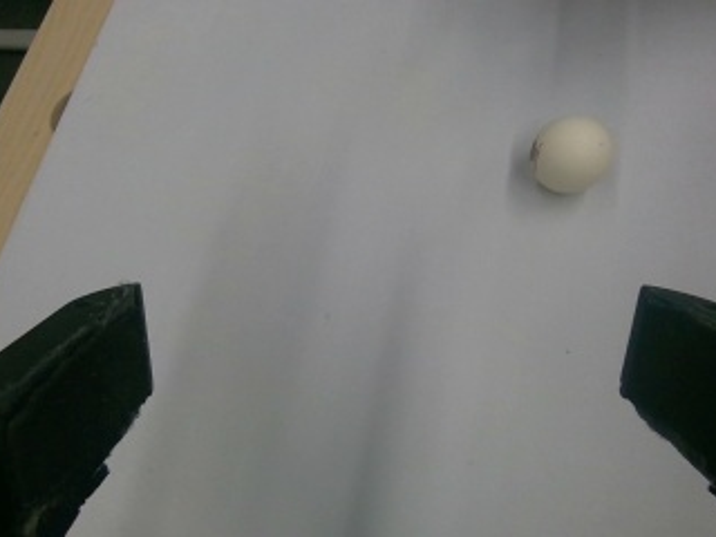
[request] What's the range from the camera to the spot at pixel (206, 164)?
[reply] ~33.4 cm
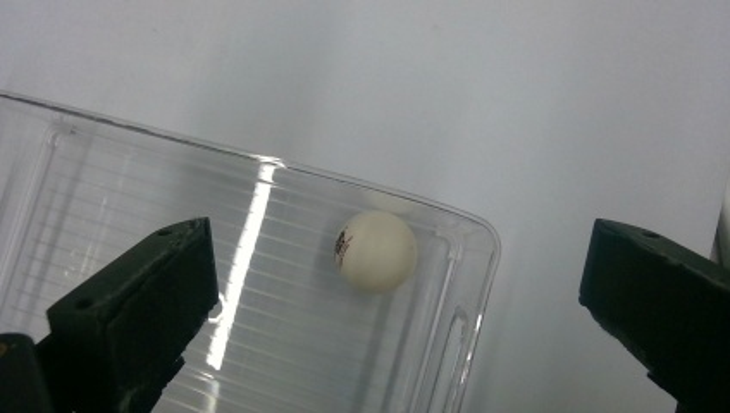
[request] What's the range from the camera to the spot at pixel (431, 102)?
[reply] ~21.8 cm
